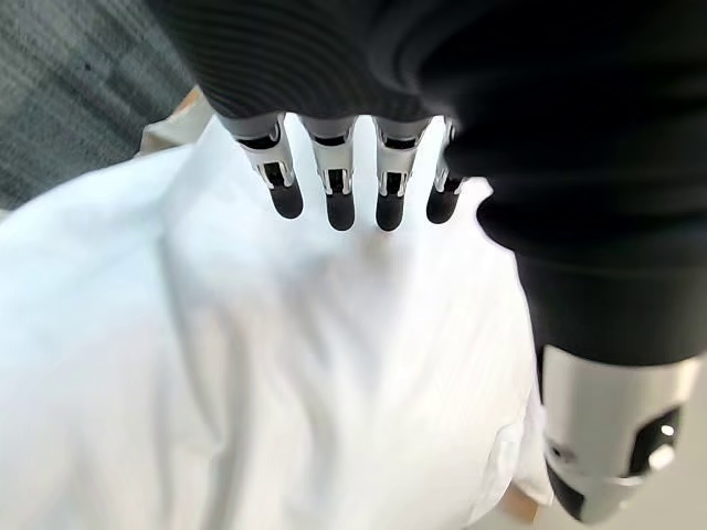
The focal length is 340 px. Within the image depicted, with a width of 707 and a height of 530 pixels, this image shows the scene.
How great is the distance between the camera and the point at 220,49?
69 millimetres

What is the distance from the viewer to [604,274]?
6.0 cm

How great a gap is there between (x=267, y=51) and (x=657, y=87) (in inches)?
2.58

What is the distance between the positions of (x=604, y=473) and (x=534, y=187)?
0.066 m

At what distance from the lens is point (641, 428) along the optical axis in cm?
6.8

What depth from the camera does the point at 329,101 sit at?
0.081 m

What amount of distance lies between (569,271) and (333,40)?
0.061m

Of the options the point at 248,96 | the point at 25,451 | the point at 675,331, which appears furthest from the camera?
the point at 25,451

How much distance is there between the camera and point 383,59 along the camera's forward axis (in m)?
0.064

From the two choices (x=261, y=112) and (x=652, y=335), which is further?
(x=261, y=112)

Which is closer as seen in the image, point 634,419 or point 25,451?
point 634,419

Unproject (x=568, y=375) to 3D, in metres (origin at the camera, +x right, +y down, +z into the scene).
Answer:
(0.044, 0.019, 0.073)

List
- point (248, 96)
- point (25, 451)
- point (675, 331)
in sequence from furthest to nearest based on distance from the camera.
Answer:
point (25, 451) > point (248, 96) > point (675, 331)

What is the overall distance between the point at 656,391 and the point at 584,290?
0.077ft

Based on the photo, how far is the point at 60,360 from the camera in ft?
0.487

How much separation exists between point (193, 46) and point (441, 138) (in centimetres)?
14.7

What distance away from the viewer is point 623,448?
72mm

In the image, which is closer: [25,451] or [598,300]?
[598,300]

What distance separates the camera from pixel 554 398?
0.261 ft

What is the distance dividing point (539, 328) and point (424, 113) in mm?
56

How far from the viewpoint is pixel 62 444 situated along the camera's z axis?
148mm

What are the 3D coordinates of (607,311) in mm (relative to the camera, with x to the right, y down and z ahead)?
(45, 5, 63)

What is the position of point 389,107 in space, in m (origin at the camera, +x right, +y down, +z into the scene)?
(0.007, -0.042, 0.082)
